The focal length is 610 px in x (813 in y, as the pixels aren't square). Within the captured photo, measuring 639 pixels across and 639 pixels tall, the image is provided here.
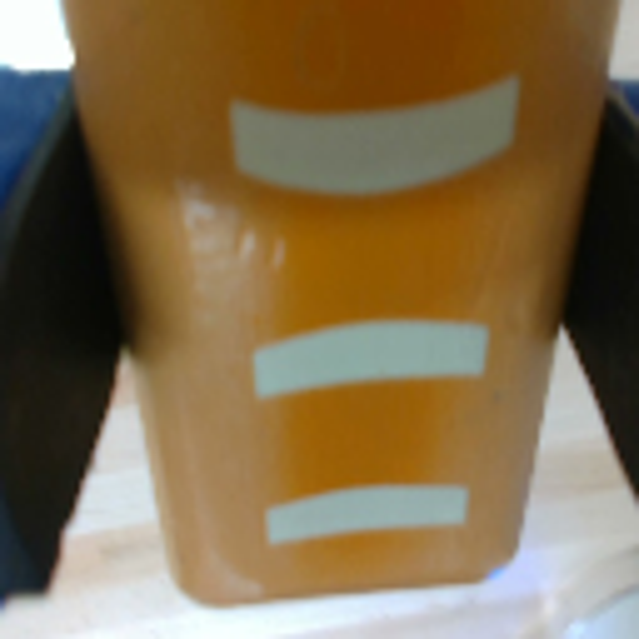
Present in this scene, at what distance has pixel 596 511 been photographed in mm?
409

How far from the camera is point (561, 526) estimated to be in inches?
16.25

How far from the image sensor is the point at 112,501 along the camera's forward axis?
38.4 cm

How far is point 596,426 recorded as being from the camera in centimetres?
38.2

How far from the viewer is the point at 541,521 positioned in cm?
41.1

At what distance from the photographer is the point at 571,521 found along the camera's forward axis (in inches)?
16.21

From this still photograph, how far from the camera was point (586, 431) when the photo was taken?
38.4 cm

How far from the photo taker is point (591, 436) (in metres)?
0.386
